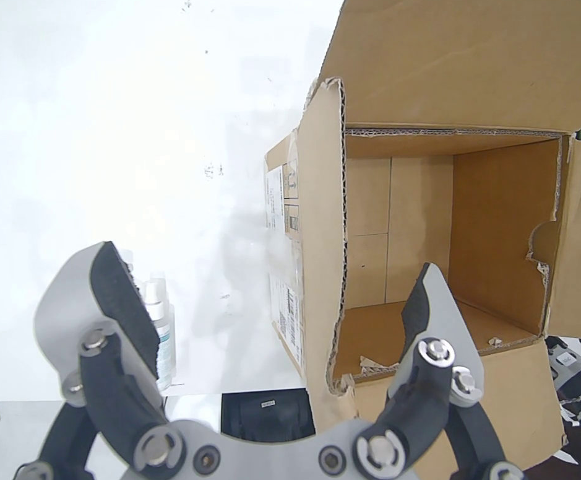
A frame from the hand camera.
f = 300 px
(1) How far from the camera would you say the surface at x=300, y=16 is?
Solution: about 38.2 cm
(2) How far from the camera would you say the surface at x=370, y=240 is?
Solution: about 46.3 cm
(3) How far from the camera would you say the surface at x=354, y=199 is?
Solution: about 45.0 cm
(4) How far from the camera would you say the surface at x=344, y=327 is?
Solution: about 39.3 cm
(5) How far from the camera would you say the surface at x=471, y=63 is?
Solution: about 22.9 cm
(6) How far from the camera would you say the surface at x=133, y=46 is?
Solution: about 33.1 cm
(7) What's the 3D distance the surface at x=370, y=240 to the surface at x=300, y=16?
Solution: about 31.9 cm
